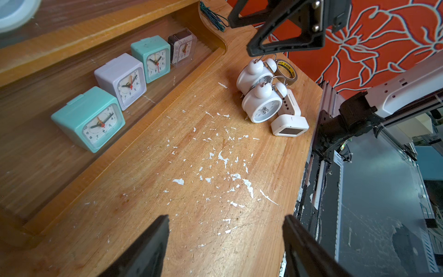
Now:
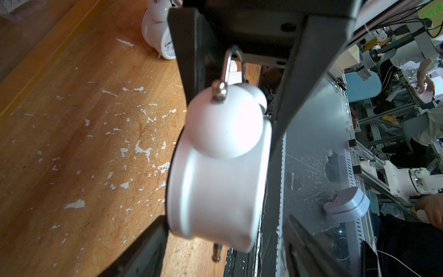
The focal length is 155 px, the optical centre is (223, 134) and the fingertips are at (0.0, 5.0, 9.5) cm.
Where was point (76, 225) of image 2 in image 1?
[177, 196]
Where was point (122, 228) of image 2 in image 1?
[201, 211]
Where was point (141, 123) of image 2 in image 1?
[224, 139]
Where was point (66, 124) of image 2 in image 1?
[184, 127]
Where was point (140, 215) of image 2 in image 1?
[214, 207]
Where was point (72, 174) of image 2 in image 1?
[181, 160]
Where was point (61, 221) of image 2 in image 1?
[169, 188]
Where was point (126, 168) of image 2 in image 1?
[211, 167]
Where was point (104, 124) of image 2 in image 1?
[203, 133]
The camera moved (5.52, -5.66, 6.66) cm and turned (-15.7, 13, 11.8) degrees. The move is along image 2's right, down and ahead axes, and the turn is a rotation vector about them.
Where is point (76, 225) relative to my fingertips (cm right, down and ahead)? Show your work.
Match in image 1: (177, 196)
Lens distortion: small
Corrected for the turn = (177, 196) rotated by (15.7, -13, -11.8) degrees = (151, 165)
Parallax in x = 151 - 76 = 75 px
Pixels from centre = 151 - 223 = -72 px
Depth = (focal length * move right - pixels from centre * move ahead) / parallax = (155 * 5.52 - (-72) * 6.66) / 75 = (855.6 - (-479.52)) / 75 = 1335.12 / 75 = 17.8 cm
Right of the camera ~ -16.9 cm
Down from the camera ~ 9.8 cm
Offset = (right, down, depth) - fingertips = (-16.9, 9.8, 17.8) - (0.0, 5.0, 9.5) = (-16.9, 4.8, 8.3) cm
Between the fingers? no
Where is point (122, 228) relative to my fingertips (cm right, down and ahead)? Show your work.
Match in image 1: (201, 211)
Lens distortion: small
Corrected for the turn = (201, 211) rotated by (15.7, -13, -11.8) degrees = (179, 172)
Parallax in x = 179 - 122 = 57 px
Pixels from centre = 179 - 223 = -44 px
Depth = (focal length * move right - pixels from centre * move ahead) / parallax = (155 * 5.52 - (-44) * 6.66) / 57 = (855.6 - (-293.04)) / 57 = 1148.64 / 57 = 20.2 cm
Right of the camera ~ -13.3 cm
Down from the camera ~ 11.5 cm
Offset = (right, down, depth) - fingertips = (-13.3, 11.5, 20.2) - (0.0, 5.0, 9.5) = (-13.3, 6.5, 10.7) cm
Between the fingers? no
